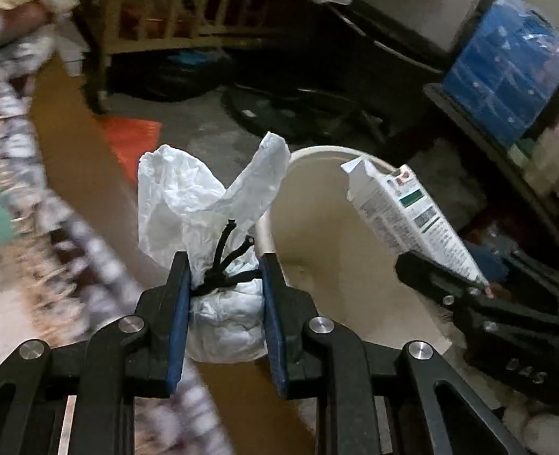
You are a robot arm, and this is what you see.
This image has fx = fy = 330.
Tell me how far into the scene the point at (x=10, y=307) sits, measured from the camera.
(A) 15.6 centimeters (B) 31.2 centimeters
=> A
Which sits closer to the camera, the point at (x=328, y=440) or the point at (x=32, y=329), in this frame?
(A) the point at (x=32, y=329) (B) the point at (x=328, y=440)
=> B
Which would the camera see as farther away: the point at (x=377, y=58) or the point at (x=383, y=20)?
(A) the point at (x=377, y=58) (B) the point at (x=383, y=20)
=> A
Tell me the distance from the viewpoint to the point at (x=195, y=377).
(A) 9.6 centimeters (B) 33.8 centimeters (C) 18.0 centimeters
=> C
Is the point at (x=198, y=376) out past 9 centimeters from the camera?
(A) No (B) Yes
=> B
